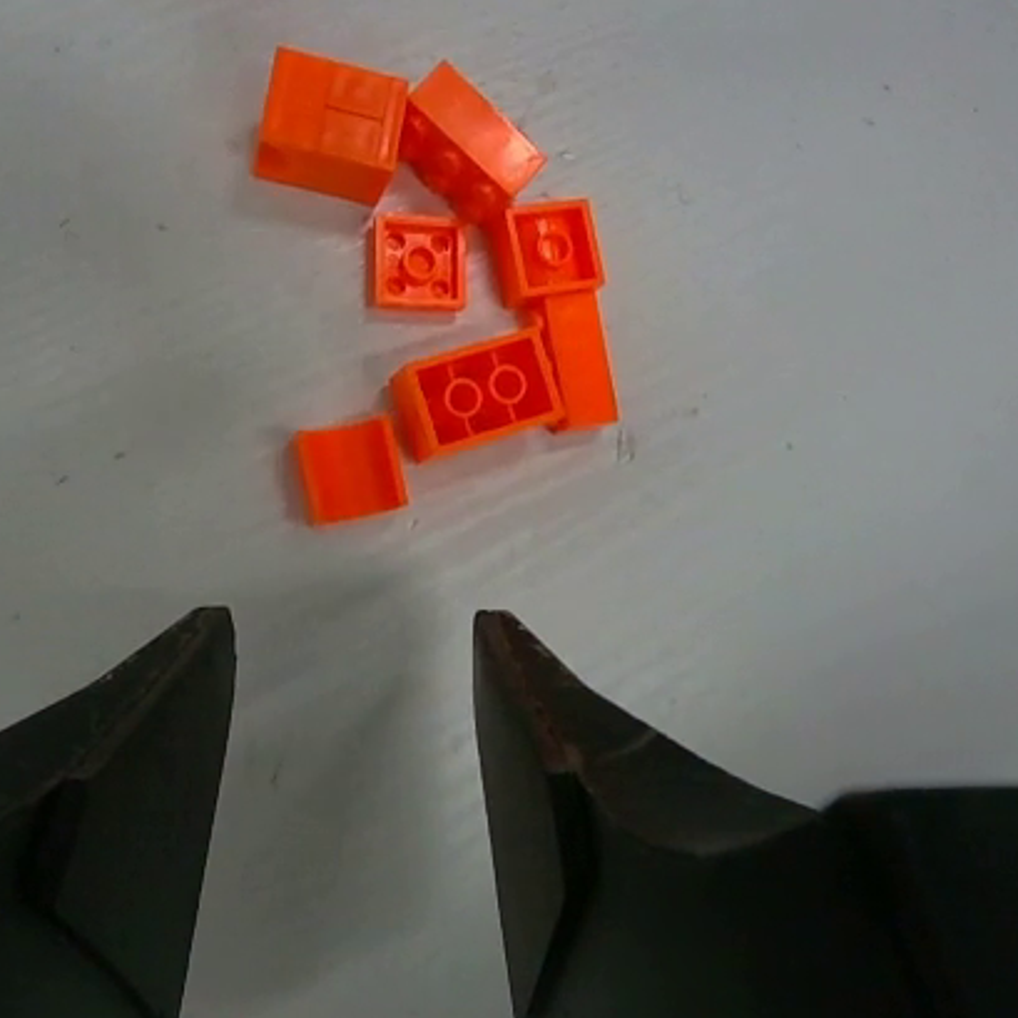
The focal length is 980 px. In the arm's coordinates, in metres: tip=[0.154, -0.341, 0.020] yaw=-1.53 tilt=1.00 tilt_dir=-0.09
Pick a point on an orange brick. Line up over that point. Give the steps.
Orange brick: at (334, 118)
Spot straight below the gripper: (349, 628)
Offset right in the image ≈ -0.005 m
Offset up in the image ≈ 0.081 m
Image right, in the arm's axes = (cos(yaw), sin(yaw)) = (cos(-1.53), sin(-1.53)) = (0.041, -0.999)
Image up, in the arm's axes = (-sin(yaw), cos(yaw)) = (0.999, 0.041)
Move = offset right × image right + offset up × image up = -0.005 × (0.041, -0.999) + 0.081 × (0.999, 0.041) = (0.081, 0.008) m
Target = tip + move = (0.154, -0.341) + (0.081, 0.008) = (0.235, -0.333) m
Length of the move = √(0.081² + 0.008²) = 0.081 m
Lined up before the move (within 0.02 m)? 0.081 ≥ 0.02, so no
